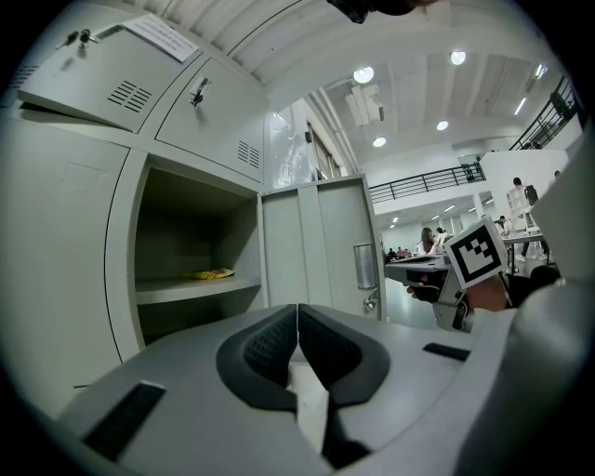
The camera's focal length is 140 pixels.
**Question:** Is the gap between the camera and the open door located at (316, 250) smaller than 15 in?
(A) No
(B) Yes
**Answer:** (B) Yes

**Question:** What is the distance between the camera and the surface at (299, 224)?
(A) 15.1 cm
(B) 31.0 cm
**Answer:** (B) 31.0 cm

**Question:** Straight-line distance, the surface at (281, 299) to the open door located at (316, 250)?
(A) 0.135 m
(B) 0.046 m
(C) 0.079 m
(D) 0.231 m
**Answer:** (A) 0.135 m

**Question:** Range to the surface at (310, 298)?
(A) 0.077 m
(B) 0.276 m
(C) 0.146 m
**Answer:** (B) 0.276 m

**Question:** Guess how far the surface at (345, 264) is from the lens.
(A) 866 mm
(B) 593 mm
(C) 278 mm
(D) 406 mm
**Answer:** (C) 278 mm

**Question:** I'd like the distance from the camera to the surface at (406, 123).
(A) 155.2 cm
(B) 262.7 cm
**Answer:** (B) 262.7 cm

